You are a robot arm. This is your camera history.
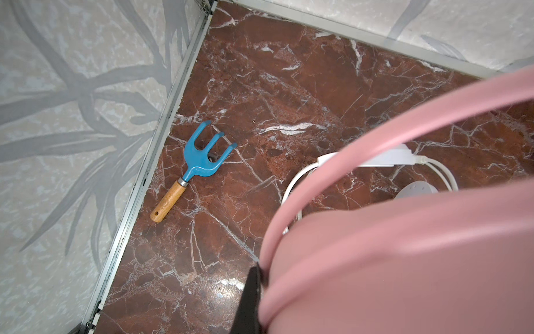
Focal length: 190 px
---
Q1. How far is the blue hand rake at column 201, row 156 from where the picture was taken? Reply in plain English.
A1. As far as I can tell, the blue hand rake at column 201, row 156 is 0.348 metres from the camera.

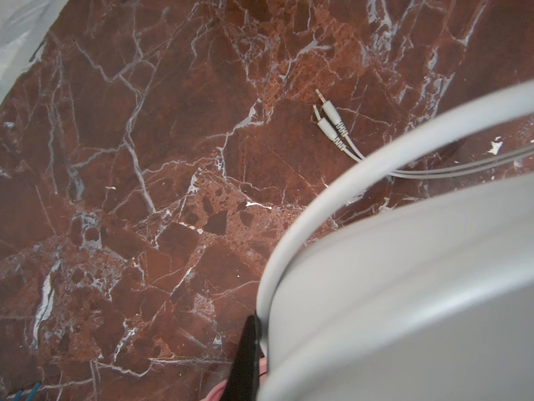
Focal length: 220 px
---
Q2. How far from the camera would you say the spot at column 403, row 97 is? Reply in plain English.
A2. The spot at column 403, row 97 has a depth from the camera of 0.209 metres.

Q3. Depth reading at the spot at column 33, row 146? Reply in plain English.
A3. The spot at column 33, row 146 lies at roughly 0.256 metres from the camera.

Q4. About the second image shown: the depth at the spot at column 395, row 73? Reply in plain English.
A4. In camera coordinates, the spot at column 395, row 73 has a depth of 0.208 metres.

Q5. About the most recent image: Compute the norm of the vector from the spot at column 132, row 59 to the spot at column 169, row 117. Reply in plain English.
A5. The direct distance between the spot at column 132, row 59 and the spot at column 169, row 117 works out to 0.068 metres.

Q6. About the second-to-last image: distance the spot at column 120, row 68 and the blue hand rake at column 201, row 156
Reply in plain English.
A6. Measured point to point, the spot at column 120, row 68 and the blue hand rake at column 201, row 156 are 0.185 metres apart.

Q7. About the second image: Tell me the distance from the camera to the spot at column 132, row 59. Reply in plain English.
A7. The camera is separated from the spot at column 132, row 59 by 0.232 metres.

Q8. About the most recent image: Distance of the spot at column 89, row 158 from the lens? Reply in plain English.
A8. The spot at column 89, row 158 has a depth from the camera of 0.250 metres.

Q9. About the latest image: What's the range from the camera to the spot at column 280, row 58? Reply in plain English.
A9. The z-distance from the camera to the spot at column 280, row 58 is 0.217 metres.

